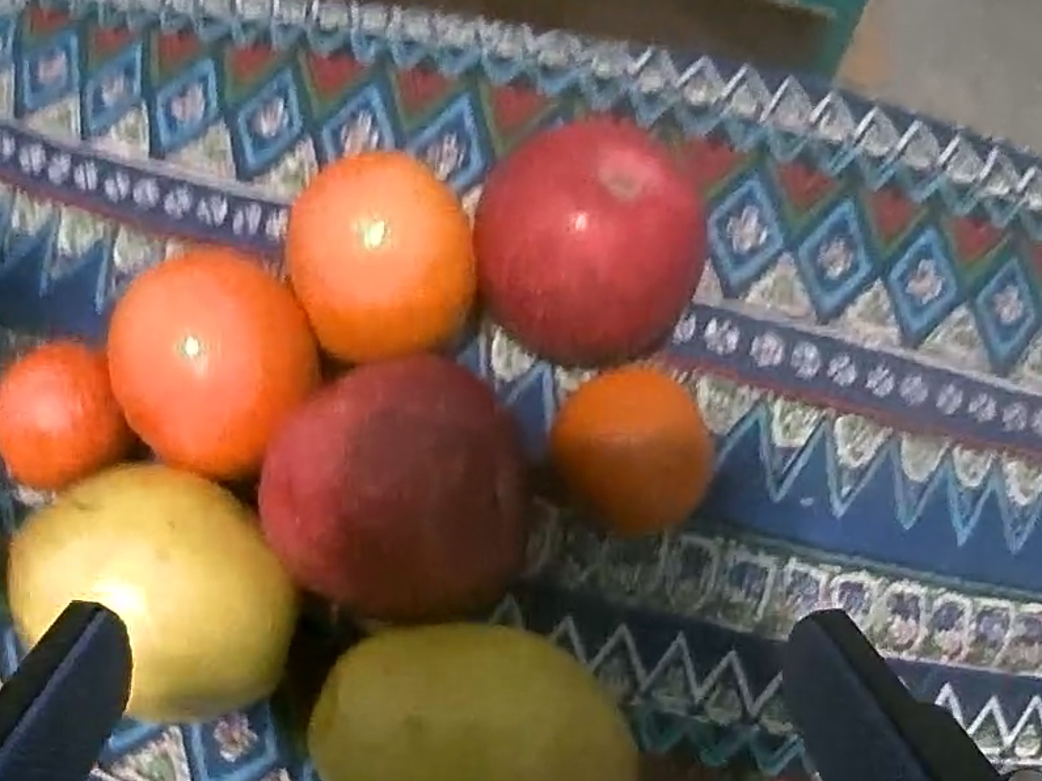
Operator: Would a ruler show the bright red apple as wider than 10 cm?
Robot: no
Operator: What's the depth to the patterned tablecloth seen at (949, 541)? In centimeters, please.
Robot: That's 22.8 cm.
